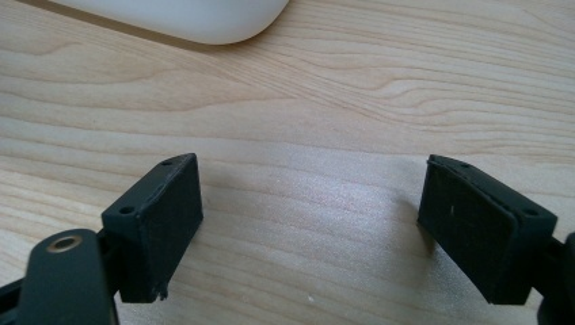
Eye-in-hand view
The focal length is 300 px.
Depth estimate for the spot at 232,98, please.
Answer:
I'd estimate 127 mm.
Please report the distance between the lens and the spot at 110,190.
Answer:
It's 108 mm away.
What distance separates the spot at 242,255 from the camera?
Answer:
Approximately 99 mm.
